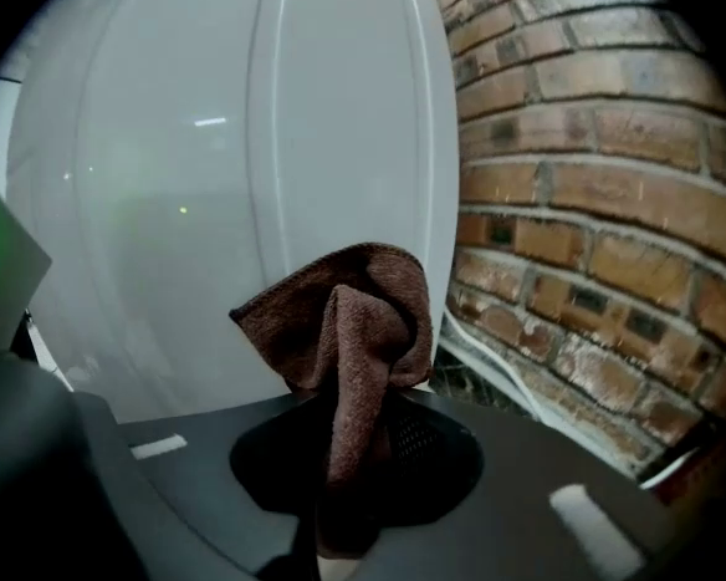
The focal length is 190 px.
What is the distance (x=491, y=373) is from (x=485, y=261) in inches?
6.51

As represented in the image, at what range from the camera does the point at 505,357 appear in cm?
22.5

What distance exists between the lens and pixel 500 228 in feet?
0.683

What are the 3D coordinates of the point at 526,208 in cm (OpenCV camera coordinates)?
(19.2, -9.7, 17.0)

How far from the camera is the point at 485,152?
0.189 meters

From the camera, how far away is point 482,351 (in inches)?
9.97

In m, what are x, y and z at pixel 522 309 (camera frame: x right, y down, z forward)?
(0.203, 0.023, 0.197)

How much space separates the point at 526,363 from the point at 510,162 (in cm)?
25.8

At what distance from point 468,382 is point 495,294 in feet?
0.497

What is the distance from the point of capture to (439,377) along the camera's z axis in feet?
1.095

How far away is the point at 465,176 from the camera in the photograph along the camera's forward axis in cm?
22.8

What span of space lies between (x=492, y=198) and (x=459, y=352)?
0.242 metres

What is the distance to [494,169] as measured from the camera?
0.190m

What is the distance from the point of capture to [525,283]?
19.0cm

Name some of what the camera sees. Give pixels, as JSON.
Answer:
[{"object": "cloth", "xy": [353, 317]}, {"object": "white panel", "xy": [234, 166]}]
